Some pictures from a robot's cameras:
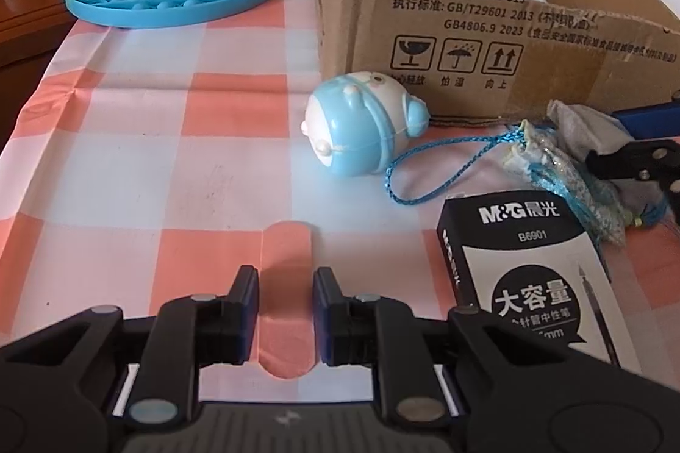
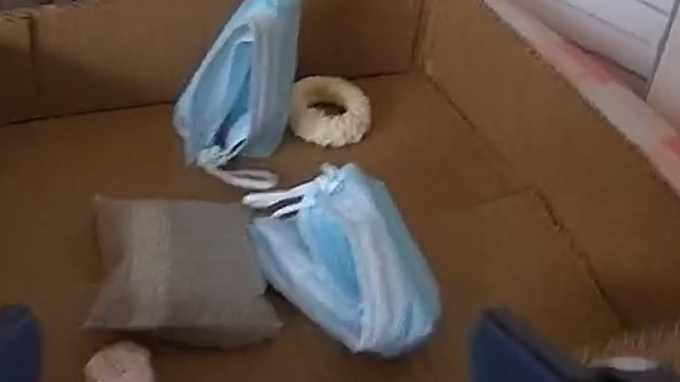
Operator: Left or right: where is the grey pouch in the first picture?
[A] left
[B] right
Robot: B
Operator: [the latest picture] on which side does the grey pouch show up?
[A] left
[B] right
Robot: A
